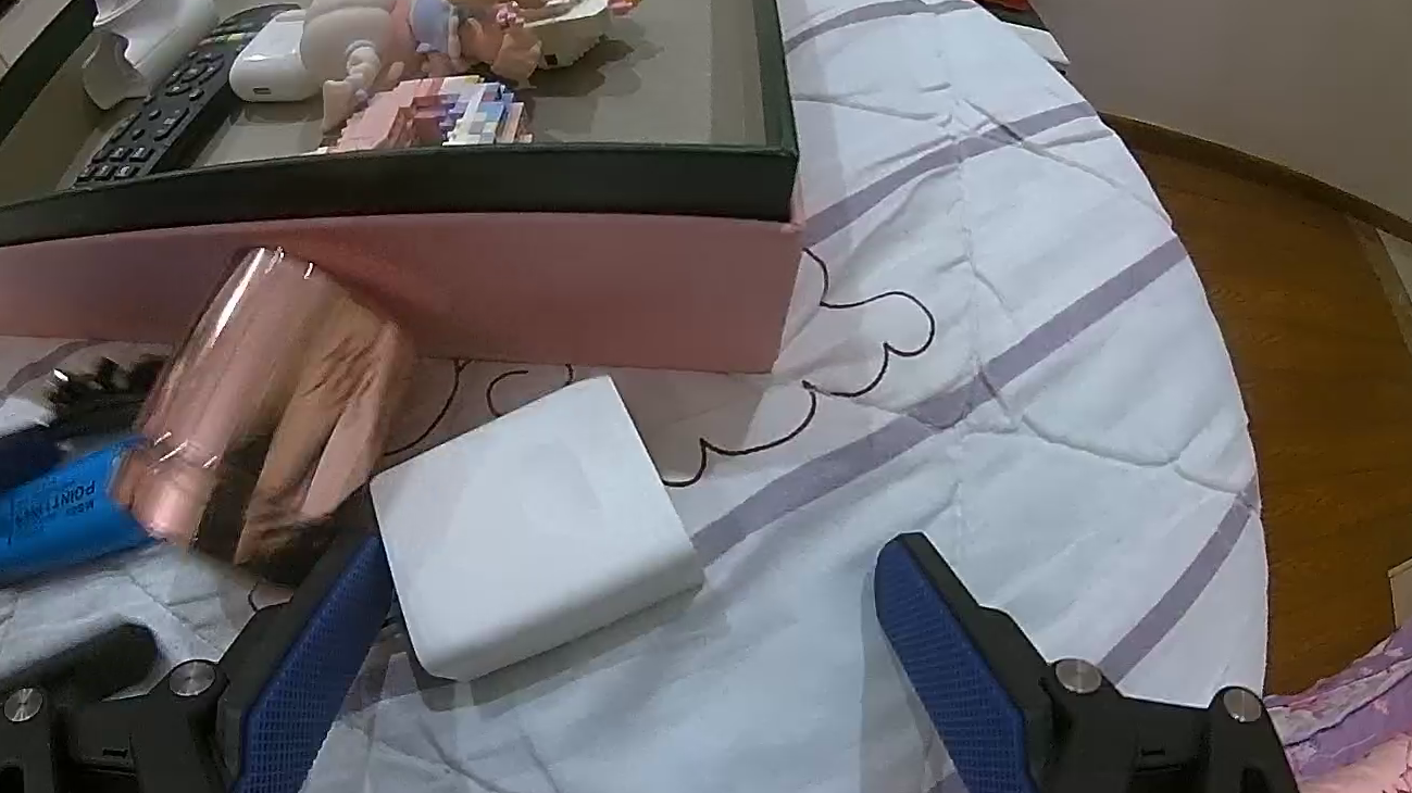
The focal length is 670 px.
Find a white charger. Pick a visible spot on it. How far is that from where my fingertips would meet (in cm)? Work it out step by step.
Where the fingertips would meet: at (634, 547), depth ≈ 12.9 cm
White charger: at (535, 526), depth ≈ 10.6 cm
Ahead = object depth − fingertip depth = 10.6 − 12.9 = -2.3 cm
Right of the fingertips ≈ -1.6 cm
Down from the fingertips ≈ -1.0 cm
Straight-line distance = √(ahead² + right² + down²) = √((-2.3)² + (-1.6)² + (-1.0)²) = 3.0 cm
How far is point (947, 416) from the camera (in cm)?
13.0
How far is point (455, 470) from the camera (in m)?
0.11
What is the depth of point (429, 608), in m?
0.10
